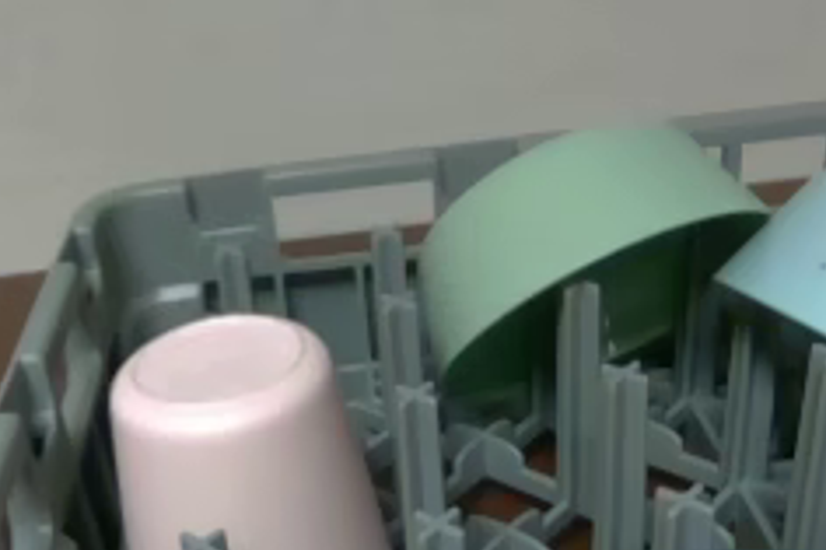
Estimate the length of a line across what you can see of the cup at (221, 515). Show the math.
Physical span ≈ 6.4 cm
Opposite edges: (122, 530), (371, 493)
Apparent span = √((371 - 122)² + (530 - 493)²) = 252 px
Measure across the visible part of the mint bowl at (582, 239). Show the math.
Physical span ≈ 10.1 cm
Opposite edges: (429, 325), (735, 179)
Apparent span = √((735 - 429)² + (325 - 179)²) = 339 px
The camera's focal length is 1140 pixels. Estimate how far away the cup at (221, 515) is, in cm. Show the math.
Distance = focal length × physical span / apparent span = 1140 × 6.4 / 252 = 29.0 cm
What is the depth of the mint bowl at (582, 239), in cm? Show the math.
Distance = focal length × physical span / apparent span = 1140 × 10.1 / 339 = 34.0 cm
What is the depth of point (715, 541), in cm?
33.1
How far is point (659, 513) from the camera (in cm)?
32.8
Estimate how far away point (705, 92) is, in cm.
58.2
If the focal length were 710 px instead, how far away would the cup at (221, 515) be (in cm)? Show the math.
Distance = focal length × physical span / apparent span = 710 × 6.4 / 252 = 18.0 cm
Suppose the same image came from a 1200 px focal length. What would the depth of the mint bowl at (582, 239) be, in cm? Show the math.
Distance = focal length × physical span / apparent span = 1200 × 10.1 / 339 = 35.8 cm
